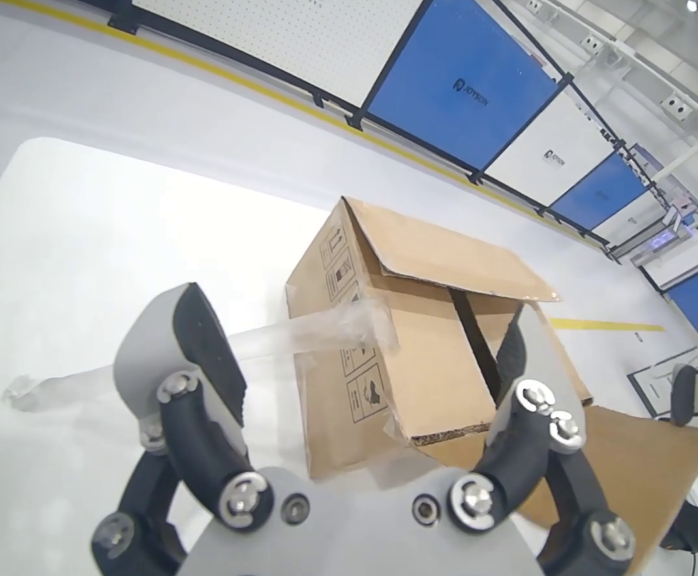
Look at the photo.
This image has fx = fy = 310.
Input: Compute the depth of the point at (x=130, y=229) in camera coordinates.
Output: approx. 0.360 m
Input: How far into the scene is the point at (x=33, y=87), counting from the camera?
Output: approx. 1.134 m
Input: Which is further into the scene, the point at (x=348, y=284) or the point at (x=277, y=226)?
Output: the point at (x=277, y=226)
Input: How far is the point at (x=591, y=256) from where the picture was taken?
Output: approx. 3.745 m
